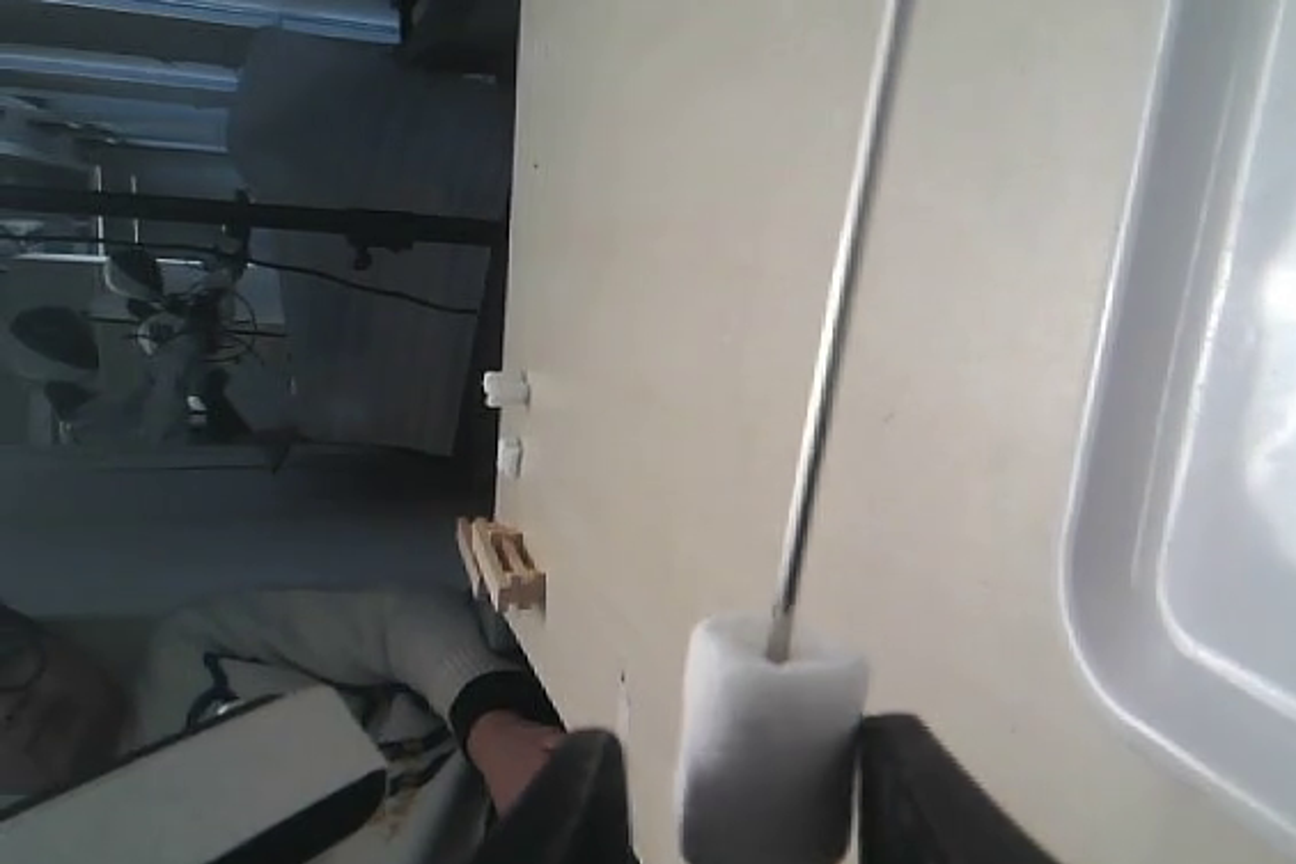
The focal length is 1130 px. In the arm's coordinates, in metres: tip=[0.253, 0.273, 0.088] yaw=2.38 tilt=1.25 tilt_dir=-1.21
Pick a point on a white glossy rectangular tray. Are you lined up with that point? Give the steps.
White glossy rectangular tray: pixel (1267, 544)
Where the gripper would land if it went straight down: (745, 818)
Error right in the picture ~ -0.028 m (measured parallel to the ground, though from here the point appears right of the landing spot)
Error up in the picture ~ 0.033 m
Picture right, in the arm's axes = (cos(yaw), sin(yaw)) = (cos(2.38), sin(2.38)) = (-0.724, 0.690)
Picture up, in the arm's axes = (-sin(yaw), cos(yaw)) = (-0.690, -0.724)
Move = error right * picture right + error up * picture up = -0.028 * (-0.724, 0.690) + 0.033 * (-0.690, -0.724) = (-0.002, -0.043) m
Goal = tip + move = (0.253, 0.273) + (-0.002, -0.043) = (0.251, 0.230) m
Length of the move = sqrt((-0.002)**2 + (-0.043)**2) = 0.043 m
Lined up (within 0.02 m)? 0.043 >= 0.02, so no
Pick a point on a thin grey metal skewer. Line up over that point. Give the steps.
Thin grey metal skewer: pixel (879, 108)
Where the gripper would land if it went straight down: (745, 818)
Error right in the picture ~ -0.159 m (measured parallel to the ground, though from here the point appears right of the landing spot)
Error up in the picture ~ 0.157 m
Picture right, in the arm's axes = (cos(yaw), sin(yaw)) = (cos(2.38), sin(2.38)) = (-0.724, 0.690)
Picture up, in the arm's axes = (-sin(yaw), cos(yaw)) = (-0.690, -0.724)
Move = error right * picture right + error up * picture up = -0.159 * (-0.724, 0.690) + 0.157 * (-0.690, -0.724) = (0.007, -0.223) m
Goal = tip + move = (0.253, 0.273) + (0.007, -0.223) = (0.260, 0.050) m
Length of the move = sqrt(0.007**2 + (-0.223)**2) = 0.223 m
Already lined up (within 0.02 m)? 0.223 >= 0.02, so no
